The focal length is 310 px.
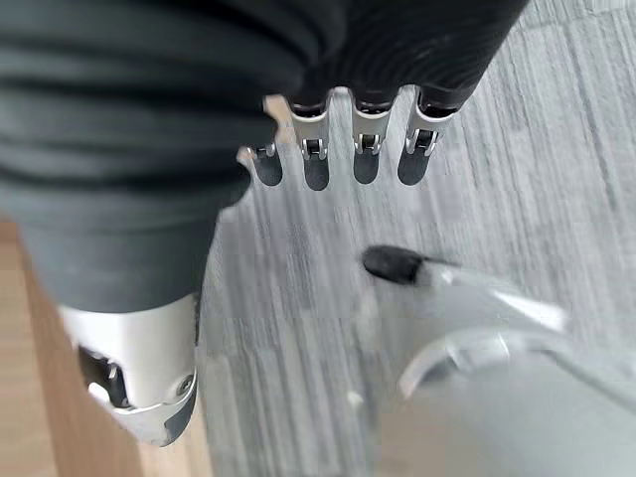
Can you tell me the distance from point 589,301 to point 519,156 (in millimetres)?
273

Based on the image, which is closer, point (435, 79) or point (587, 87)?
point (435, 79)

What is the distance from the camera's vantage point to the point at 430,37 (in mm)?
63

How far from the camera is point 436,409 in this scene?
15.4 centimetres

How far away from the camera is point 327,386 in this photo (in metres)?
0.630

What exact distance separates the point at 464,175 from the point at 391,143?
0.147m

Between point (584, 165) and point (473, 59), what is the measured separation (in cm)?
64.1

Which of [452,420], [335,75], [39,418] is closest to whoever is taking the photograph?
[335,75]

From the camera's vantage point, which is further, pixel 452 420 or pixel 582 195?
pixel 582 195

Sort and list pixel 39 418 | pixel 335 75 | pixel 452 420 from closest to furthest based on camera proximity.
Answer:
1. pixel 335 75
2. pixel 452 420
3. pixel 39 418

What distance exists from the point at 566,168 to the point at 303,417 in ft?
2.193

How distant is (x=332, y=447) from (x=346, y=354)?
0.187 meters

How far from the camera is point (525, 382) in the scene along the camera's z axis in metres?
0.149

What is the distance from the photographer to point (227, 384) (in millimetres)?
689

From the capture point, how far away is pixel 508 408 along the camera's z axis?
0.137 meters

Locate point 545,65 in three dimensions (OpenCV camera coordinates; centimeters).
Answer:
(42.4, -33.0, 54.7)

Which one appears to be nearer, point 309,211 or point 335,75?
point 335,75

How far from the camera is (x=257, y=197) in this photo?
681 mm

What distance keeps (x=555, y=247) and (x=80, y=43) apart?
68.0 cm

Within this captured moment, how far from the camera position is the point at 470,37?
6.6 cm

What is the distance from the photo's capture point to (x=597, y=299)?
0.522 meters

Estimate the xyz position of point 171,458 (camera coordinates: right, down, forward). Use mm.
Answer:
(-265, 413, 629)

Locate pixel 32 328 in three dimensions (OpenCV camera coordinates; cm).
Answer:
(-59.6, 16.6, 68.5)
